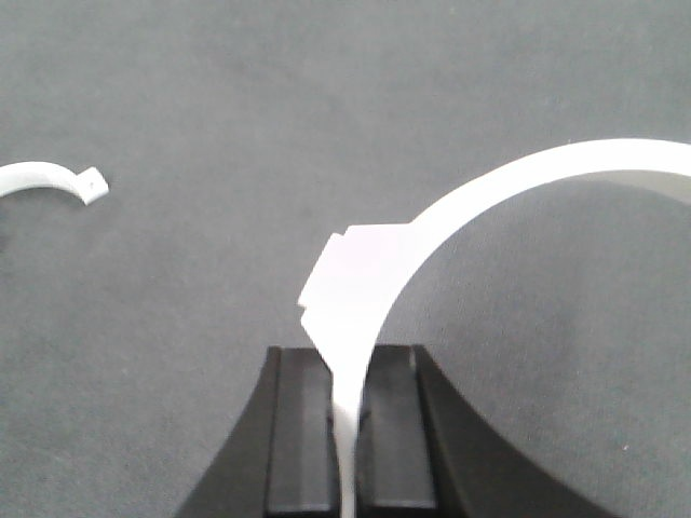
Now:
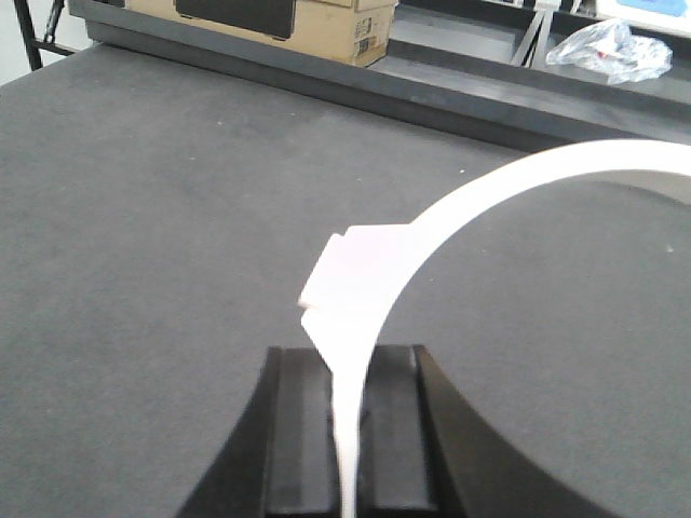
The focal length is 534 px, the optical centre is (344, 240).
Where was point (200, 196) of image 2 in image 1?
[253, 74]
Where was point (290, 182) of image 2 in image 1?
[362, 32]
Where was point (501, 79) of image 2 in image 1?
out of view
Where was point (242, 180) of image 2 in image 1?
[300, 41]
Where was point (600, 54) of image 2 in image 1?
out of view
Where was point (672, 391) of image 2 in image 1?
out of view
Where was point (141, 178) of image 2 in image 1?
[183, 62]
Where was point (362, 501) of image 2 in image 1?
on the gripper
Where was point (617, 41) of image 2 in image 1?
out of view
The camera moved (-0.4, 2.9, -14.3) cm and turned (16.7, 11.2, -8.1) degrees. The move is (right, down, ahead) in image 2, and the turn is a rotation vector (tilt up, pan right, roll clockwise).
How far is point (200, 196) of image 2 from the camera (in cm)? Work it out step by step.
Same point in image 1: (253, 74)
Lens distortion: small
With the camera's turn undone = (253, 74) rotated by (-16.7, -11.2, 8.1) degrees = (162, 212)
Parallax in x = 162 - 200 = -38 px
Pixels from centre = 162 - 344 = -182 px
Depth = (focal length × move right - pixels from centre × move ahead) / parallax = (534 × (-0.4) - (-182) × (-14.3)) / (-38) = (-213.6 - 2602.6) / (-38) = -2816.2 / (-38) = 74.1 cm
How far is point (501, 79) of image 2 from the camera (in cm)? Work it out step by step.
Same point in image 1: out of view, so can't triangulate
Depth by eye ≈ 112.6 cm
